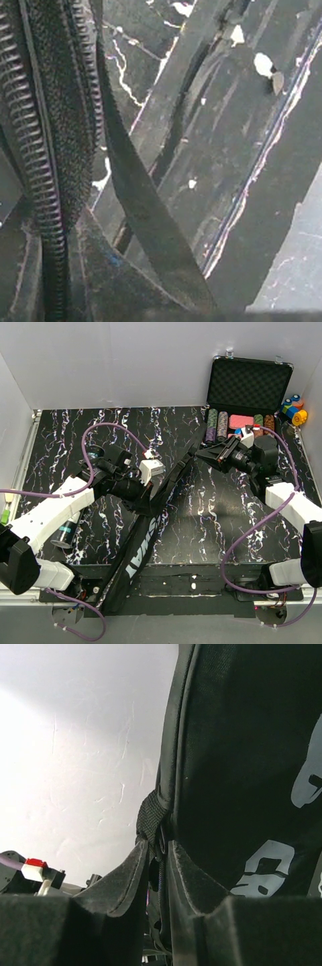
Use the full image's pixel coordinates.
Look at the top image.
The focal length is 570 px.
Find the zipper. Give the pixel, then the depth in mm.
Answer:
[32, 96], 98 mm

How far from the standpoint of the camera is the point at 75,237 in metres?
0.11

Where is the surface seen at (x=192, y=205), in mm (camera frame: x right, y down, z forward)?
(19, 29, 376)

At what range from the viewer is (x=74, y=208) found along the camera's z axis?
0.355 feet

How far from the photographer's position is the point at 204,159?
14.73 inches

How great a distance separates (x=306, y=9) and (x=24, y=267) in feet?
1.13

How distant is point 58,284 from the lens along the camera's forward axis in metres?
0.10

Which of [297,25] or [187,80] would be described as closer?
[187,80]

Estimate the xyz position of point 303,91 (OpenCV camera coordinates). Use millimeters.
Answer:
(94, -48, 407)

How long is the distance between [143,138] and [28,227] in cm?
23.5

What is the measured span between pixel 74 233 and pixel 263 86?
0.975ft

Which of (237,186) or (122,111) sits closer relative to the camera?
(122,111)

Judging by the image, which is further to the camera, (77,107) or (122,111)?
(122,111)

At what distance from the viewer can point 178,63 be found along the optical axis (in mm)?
347

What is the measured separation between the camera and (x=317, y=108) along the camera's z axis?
41.7cm

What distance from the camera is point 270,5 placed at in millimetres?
379

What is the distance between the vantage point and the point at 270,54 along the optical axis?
1.267 feet

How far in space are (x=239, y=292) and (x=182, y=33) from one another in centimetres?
18.5
